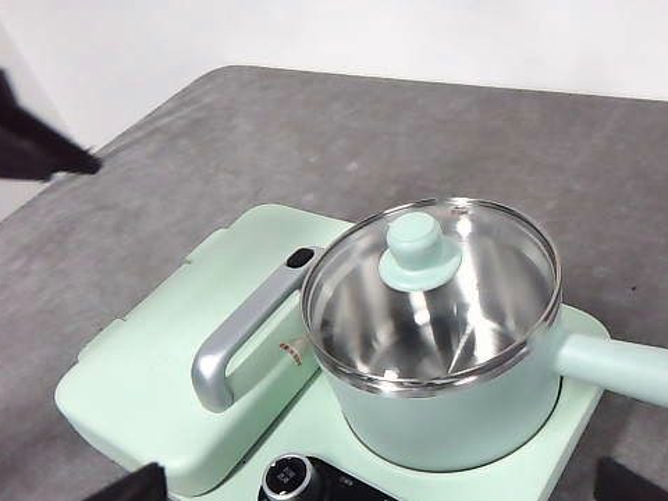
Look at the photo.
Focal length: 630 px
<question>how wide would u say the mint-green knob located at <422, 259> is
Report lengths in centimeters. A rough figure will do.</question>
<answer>For the mint-green knob located at <422, 259>, the width is 4 centimetres.</answer>
